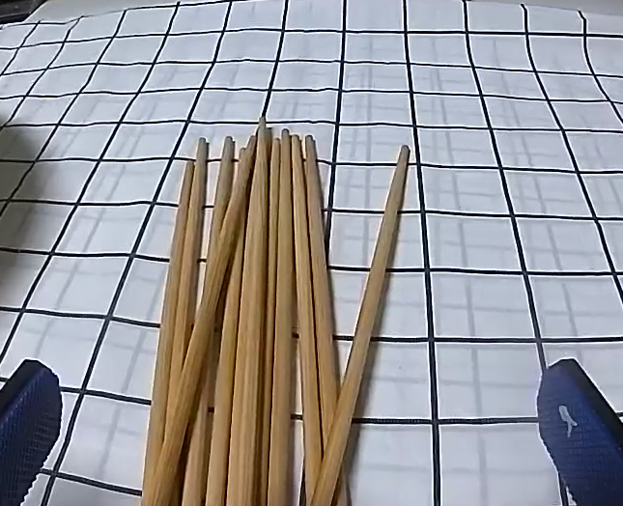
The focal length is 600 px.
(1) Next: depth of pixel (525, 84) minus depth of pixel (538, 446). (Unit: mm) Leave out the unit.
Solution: 179
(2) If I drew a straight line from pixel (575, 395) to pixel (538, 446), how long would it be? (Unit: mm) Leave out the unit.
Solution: 125
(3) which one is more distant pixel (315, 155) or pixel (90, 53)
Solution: pixel (90, 53)
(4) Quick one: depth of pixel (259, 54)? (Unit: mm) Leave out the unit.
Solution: 418
